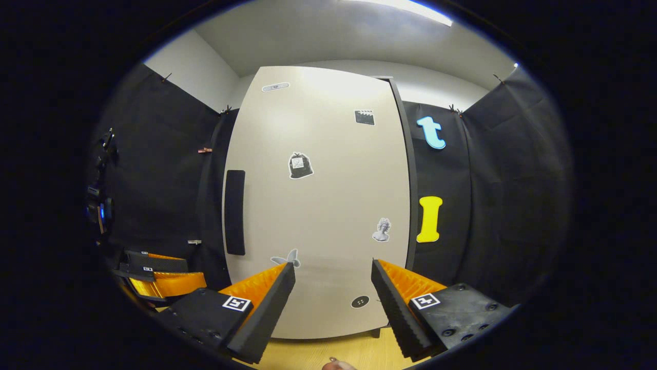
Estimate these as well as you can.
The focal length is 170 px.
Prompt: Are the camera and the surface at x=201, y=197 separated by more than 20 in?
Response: yes

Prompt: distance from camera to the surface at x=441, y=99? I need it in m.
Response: 0.817 m

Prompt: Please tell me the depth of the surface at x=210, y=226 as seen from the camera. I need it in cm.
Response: 80.5 cm

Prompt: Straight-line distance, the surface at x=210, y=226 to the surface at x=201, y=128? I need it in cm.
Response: 76.5 cm

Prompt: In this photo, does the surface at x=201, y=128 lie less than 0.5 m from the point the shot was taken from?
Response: no

